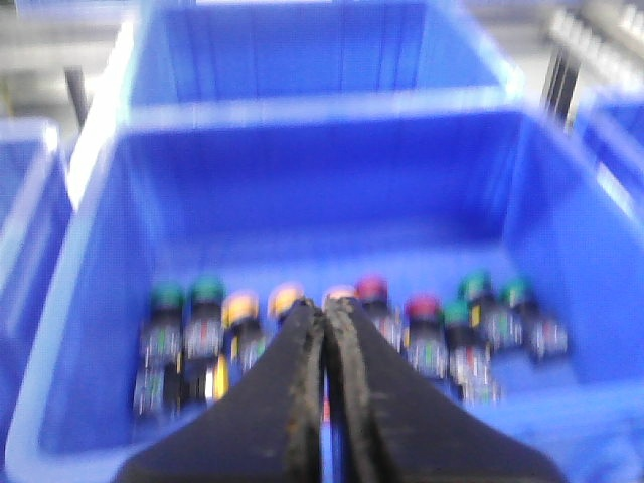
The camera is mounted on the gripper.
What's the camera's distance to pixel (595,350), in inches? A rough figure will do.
17 in
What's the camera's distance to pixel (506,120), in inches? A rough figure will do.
20 in
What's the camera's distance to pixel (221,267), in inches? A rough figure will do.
22 in
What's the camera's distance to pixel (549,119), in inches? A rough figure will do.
19 in
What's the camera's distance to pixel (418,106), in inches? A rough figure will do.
20 in
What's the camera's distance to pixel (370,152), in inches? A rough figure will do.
20 in
